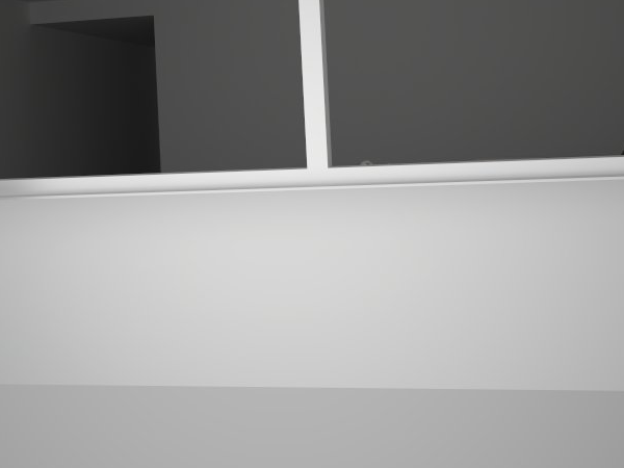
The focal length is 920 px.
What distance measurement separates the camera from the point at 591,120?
28.7ft

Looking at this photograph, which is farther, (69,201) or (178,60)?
(178,60)

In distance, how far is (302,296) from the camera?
3917 millimetres

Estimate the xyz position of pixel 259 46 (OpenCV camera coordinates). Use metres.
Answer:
(-0.53, -1.90, 9.20)

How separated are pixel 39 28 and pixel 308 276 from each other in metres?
7.02

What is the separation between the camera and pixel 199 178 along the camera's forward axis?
3.60 metres

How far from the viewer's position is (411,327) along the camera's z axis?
3.86 meters

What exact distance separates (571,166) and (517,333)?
30.5 inches

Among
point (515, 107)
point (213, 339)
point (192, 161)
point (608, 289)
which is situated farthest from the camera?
point (192, 161)

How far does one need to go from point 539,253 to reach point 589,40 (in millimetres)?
5572

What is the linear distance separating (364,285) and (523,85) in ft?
18.1

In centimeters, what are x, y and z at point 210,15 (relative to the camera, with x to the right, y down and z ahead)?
(-105, -225, 924)

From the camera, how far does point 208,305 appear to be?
3.99 meters

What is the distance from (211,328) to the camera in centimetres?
400

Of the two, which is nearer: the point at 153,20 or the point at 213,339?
the point at 213,339

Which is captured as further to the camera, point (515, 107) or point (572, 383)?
point (515, 107)

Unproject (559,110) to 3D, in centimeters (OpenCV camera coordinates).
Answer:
(237, -118, 880)

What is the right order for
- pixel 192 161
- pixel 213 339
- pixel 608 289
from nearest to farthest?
pixel 608 289 < pixel 213 339 < pixel 192 161

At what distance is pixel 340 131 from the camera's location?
918 cm

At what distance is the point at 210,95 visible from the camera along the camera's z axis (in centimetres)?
935

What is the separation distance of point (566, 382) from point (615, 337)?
26 cm

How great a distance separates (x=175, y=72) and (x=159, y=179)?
5994 millimetres

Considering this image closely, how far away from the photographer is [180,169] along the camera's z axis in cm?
951
